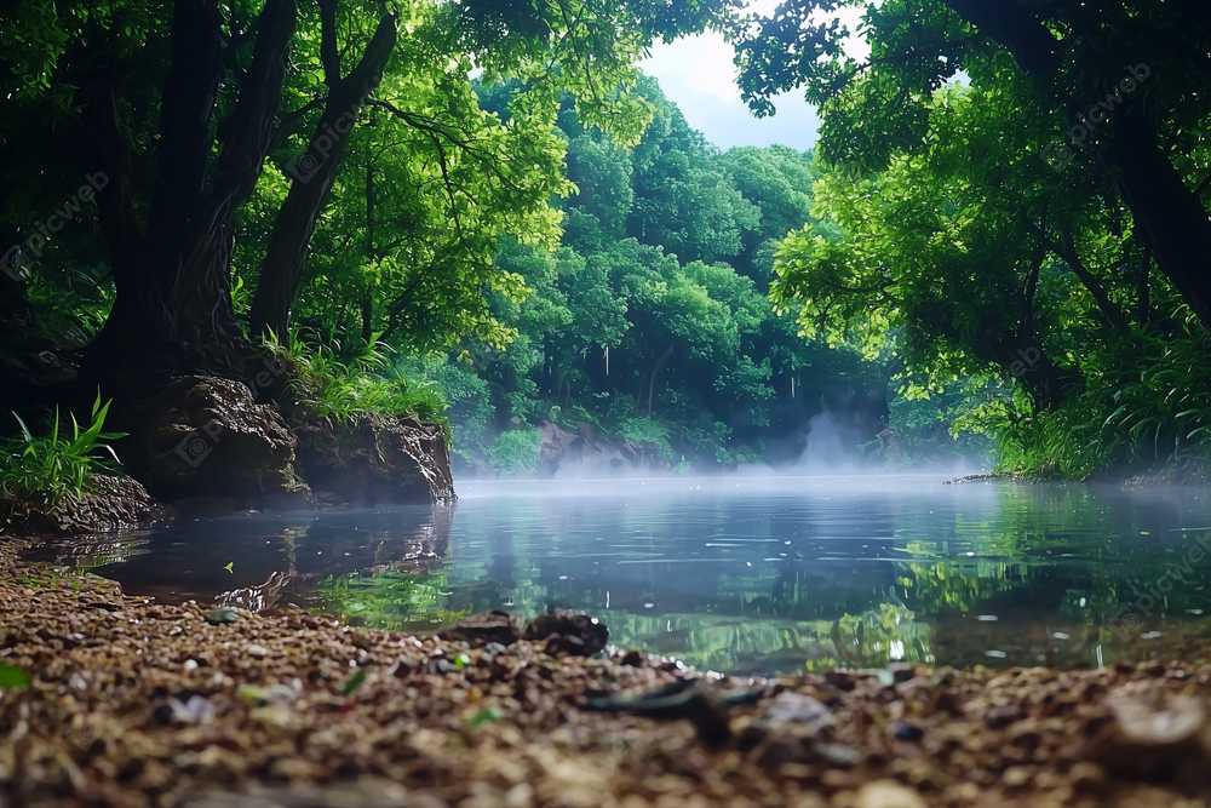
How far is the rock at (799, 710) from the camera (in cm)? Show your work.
Endpoints: (765, 709), (832, 722)
Real span ≈ 14.2 cm
Apparent span = sqrt((832 - 765)^2 + (722 - 709)^2) = 68 px
Focal length ≈ 830 px
Distance = focal length * real span / apparent span = 830 * 14.2 / 68 = 173.3 cm
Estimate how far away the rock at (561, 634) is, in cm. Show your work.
Endpoints: (527, 625), (606, 642)
Real span ≈ 26.9 cm
Apparent span = sqrt((606 - 527)^2 + (642 - 625)^2) = 81 px
Distance = focal length * real span / apparent span = 830 * 26.9 / 81 = 275.6 cm
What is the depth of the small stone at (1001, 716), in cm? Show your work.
Endpoints: (985, 721), (1021, 709)
Real span ≈ 7.8 cm
Apparent span = sqrt((1021 - 985)^2 + (721 - 709)^2) = 38 px
Distance = focal length * real span / apparent span = 830 * 7.8 / 38 = 170.4 cm
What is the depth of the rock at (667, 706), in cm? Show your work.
Endpoints: (590, 699), (726, 741)
Real span ≈ 29.9 cm
Apparent span = sqrt((726 - 590)^2 + (741 - 699)^2) = 142 px
Distance = focal length * real span / apparent span = 830 * 29.9 / 142 = 174.8 cm
